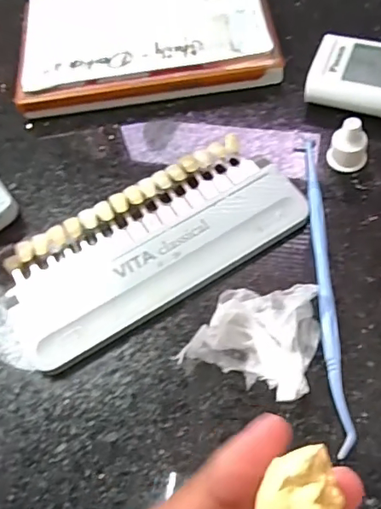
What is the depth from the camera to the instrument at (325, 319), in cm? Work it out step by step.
Opposite edges: (305, 141), (347, 455)
Physical size across the line of sight ~ 14.7 cm
Size in the image = sqrt((347 - 305)**2 + (455 - 141)**2) = 317 px
Focal length ~ 520 px
Depth = focal length * physical size / size in the image = 520 * 14.7 / 317 = 24.1 cm
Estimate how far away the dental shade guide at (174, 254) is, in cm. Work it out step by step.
Opposite edges: (13, 326), (276, 167)
Physical size across the line of sight ~ 15.1 cm
Size in the image = sqrt((276 - 13)**2 + (326 - 167)**2) = 307 px
Depth = focal length * physical size / size in the image = 520 * 15.1 / 307 = 25.6 cm
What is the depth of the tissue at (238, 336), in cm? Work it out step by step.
Opposite edges: (177, 354), (315, 353)
Physical size across the line of sight ~ 6.0 cm
Size in the image = sqrt((315 - 177)**2 + (354 - 353)**2) = 138 px
Depth = focal length * physical size / size in the image = 520 * 6.0 / 138 = 22.6 cm
